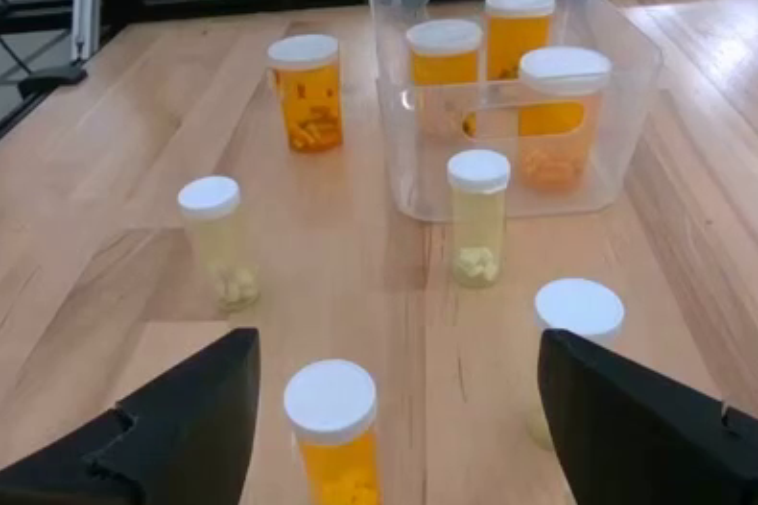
### Would pulling the white cap located at 329,392 toward the bottle located at 210,196 mean dragging it to the right in the image?
no

### If the picture were mirrored top-to-bottom, would the white cap located at 329,392 then sit nearer the bottom edge than the bottle located at 210,196?
no

### Suppose the image is cut down the middle and the two halves trade places. Would the bottle located at 210,196 then sit in the left-hand half?
no

### With one ping from a sonar on the camera, would it pick up the echo off the white cap located at 329,392 before the one off the bottle located at 210,196?
yes

### To touch the bottle located at 210,196, would the camera have to travel farther than the white cap located at 329,392 is from it?
yes

